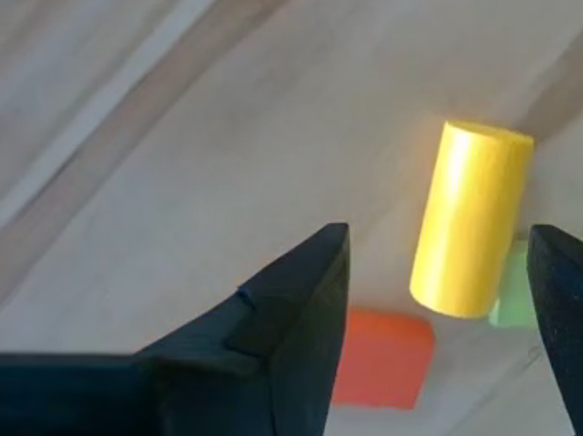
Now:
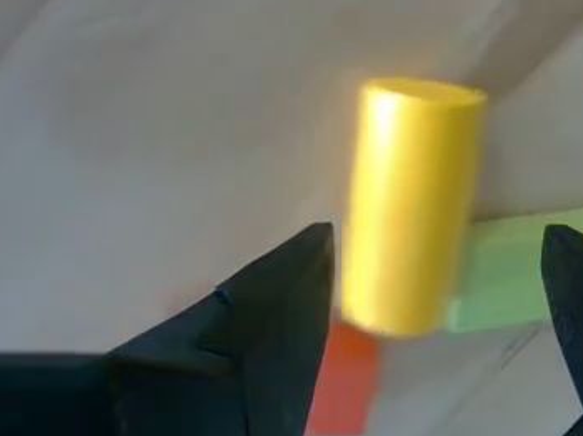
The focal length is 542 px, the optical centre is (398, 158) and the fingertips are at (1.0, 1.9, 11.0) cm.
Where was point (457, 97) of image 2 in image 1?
[510, 138]
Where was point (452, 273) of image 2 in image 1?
[497, 276]
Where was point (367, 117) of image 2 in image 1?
[445, 150]
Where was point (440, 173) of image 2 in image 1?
[499, 193]
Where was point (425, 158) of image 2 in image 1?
[488, 181]
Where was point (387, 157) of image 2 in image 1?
[459, 179]
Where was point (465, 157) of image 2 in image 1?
[518, 182]
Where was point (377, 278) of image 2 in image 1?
[443, 272]
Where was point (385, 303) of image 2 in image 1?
[447, 293]
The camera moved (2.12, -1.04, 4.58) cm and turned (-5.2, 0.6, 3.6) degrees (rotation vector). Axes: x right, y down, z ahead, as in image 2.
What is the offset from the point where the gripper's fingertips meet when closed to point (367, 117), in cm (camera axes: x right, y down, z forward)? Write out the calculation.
Match in image 1: (445, 150)
Lens distortion: small
Corrected for the turn = (445, 150) rotated by (5.2, -0.6, -3.6) degrees = (437, 98)
Parallax in x = 437 - 367 = 70 px
Pixels from centre = 437 - 398 = 39 px
Depth = (focal length * move right - pixels from centre * move ahead) / parallax = (542 * 2.12 - 39 * 4.58) / 70 = (1149.04 - 178.62) / 70 = 970.42 / 70 = 13.9 cm
Right of the camera = (x - centre x) * depth / focal length = (367 - 398) * 13.9 / 542 = -0.8 cm
Down from the camera = (y - centre y) * depth / focal length = (117 - 158) * 13.9 / 542 = -1.1 cm
From the fingertips = (right, down, depth) - fingertips = (-0.8, -1.1, 13.9) - (1.0, 1.9, 11.0) = (-1.8, -3.0, 2.9) cm
Would the fingertips close on that exact spot? no
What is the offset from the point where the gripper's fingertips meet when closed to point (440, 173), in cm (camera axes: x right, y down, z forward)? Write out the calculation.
Match in image 1: (499, 193)
Lens distortion: small
Corrected for the turn = (499, 193) rotated by (5.2, -0.6, -3.6) degrees = (493, 138)
Parallax in x = 493 - 440 = 53 px
Pixels from centre = 493 - 398 = 95 px
Depth = (focal length * move right - pixels from centre * move ahead) / parallax = (542 * 2.12 - 95 * 4.58) / 53 = (1149.04 - 435.1) / 53 = 713.94 / 53 = 13.5 cm
Right of the camera = (x - centre x) * depth / focal length = (440 - 398) * 13.5 / 542 = 1.0 cm
Down from the camera = (y - centre y) * depth / focal length = (173 - 158) * 13.5 / 542 = 0.4 cm
From the fingertips = (right, down, depth) - fingertips = (1.0, 0.4, 13.5) - (1.0, 1.9, 11.0) = (0.0, -1.5, 2.5) cm
Would the fingertips close on that exact spot? no
